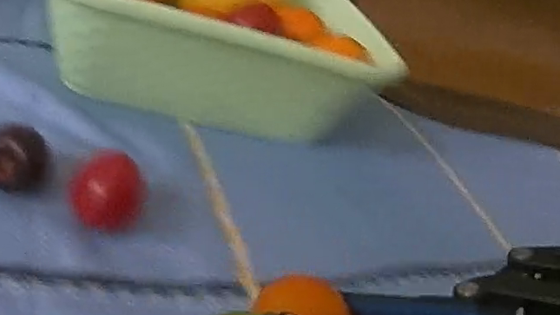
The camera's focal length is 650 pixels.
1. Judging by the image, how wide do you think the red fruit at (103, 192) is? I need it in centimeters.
about 2.5 cm
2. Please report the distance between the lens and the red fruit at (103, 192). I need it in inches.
about 8.1 in
